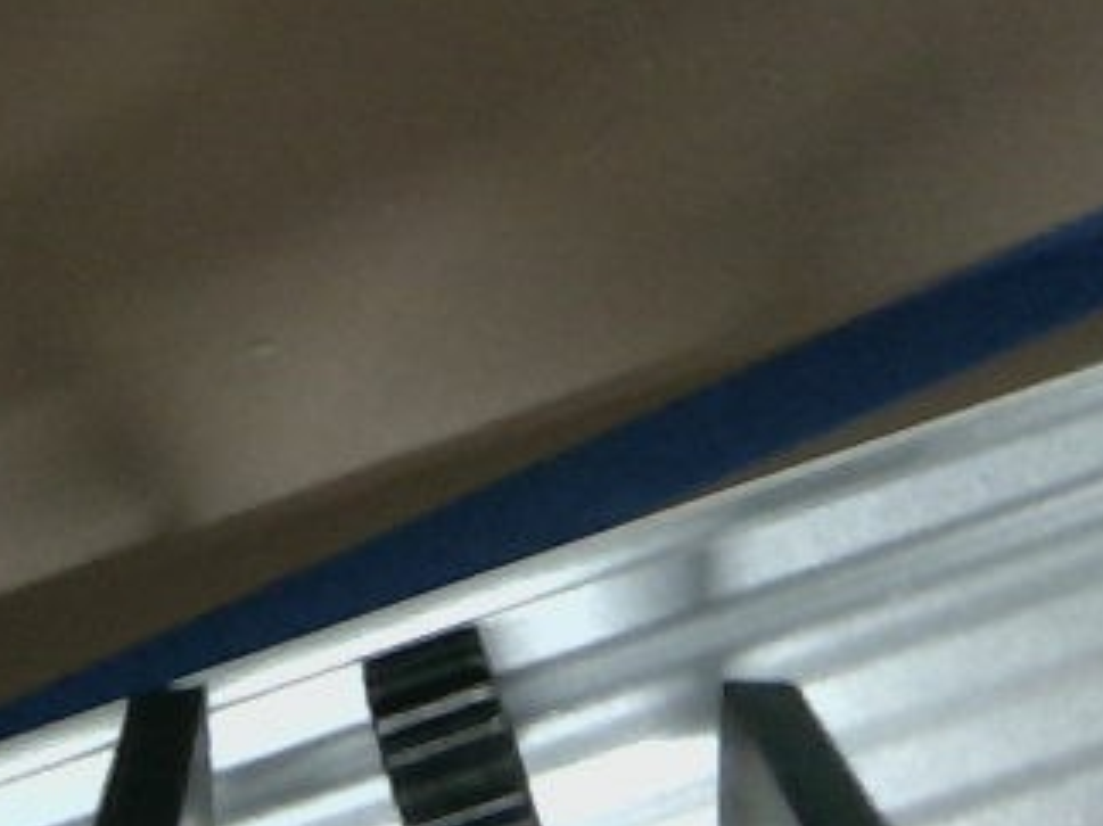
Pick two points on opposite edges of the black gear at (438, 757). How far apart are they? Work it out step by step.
Physical span: about 1.3 cm
Endpoints: (388, 775), (513, 731)
Apparent span = sqrt((513 - 388)^2 + (775 - 731)^2) = 133 px
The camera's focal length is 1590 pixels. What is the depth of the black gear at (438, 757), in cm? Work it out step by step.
Distance from the camera = focal length * physical span / apparent span = 1590 * 1.3 / 133 = 15.5 cm
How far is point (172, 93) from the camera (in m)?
0.161
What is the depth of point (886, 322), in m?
0.165
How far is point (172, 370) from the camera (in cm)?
16.4
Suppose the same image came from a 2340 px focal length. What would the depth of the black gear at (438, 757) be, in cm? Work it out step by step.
Distance from the camera = focal length * physical span / apparent span = 2340 * 1.3 / 133 = 22.9 cm
